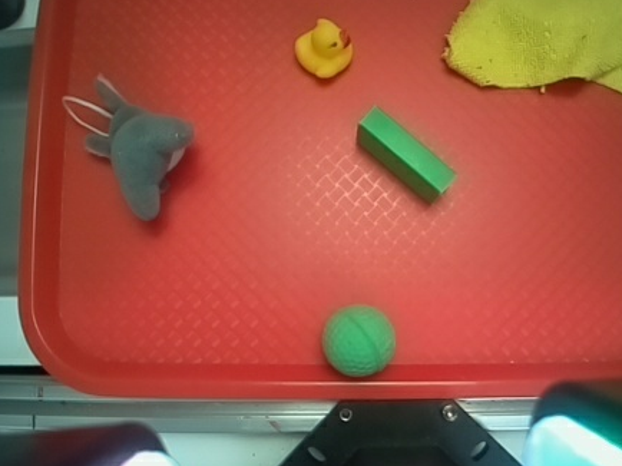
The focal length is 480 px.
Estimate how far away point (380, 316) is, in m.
0.255
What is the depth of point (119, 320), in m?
0.279
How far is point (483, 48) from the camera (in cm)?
28.0
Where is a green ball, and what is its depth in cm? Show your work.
Location: (359, 339)
Edge pixels: (323, 341), (394, 341)
Span in the image = 394 - 323 = 71 px
True span ≈ 3.8 cm
Depth = focal length * true span / span in the image = 480 * 3.8 / 71 = 25.7 cm
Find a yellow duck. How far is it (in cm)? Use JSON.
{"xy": [324, 49], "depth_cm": 27.1}
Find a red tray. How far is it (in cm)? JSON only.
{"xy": [571, 293], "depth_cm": 28.2}
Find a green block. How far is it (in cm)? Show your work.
Location: (406, 152)
Edge pixels: (361, 119), (445, 191)
Span in the image = sqrt((445 - 361)^2 + (191 - 119)^2) = 111 px
True span ≈ 6.0 cm
Depth = focal length * true span / span in the image = 480 * 6.0 / 111 = 25.9 cm
